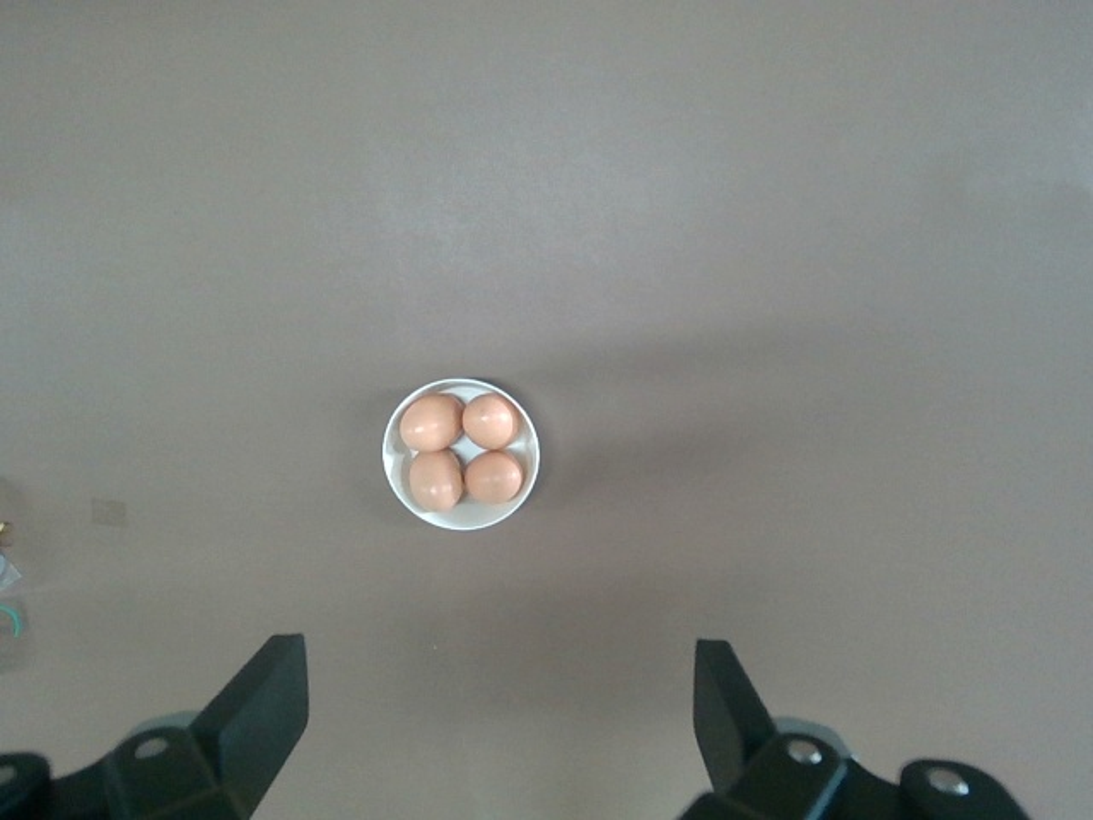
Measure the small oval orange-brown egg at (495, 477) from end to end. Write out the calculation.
Physical size: about 4.5 cm
Edge pixels: (465, 477), (521, 477)
Apparent size = 521 - 465 = 56 px
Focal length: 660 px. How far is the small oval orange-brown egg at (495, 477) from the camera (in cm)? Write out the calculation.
Depth = focal length * physical size / apparent size = 660 * 4.5 / 56 = 53.0 cm
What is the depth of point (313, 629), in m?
0.58
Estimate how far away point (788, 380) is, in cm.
53.7
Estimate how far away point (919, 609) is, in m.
0.58
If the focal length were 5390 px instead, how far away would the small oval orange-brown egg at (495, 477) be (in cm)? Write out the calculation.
Depth = focal length * physical size / apparent size = 5390 * 4.5 / 56 = 433.1 cm
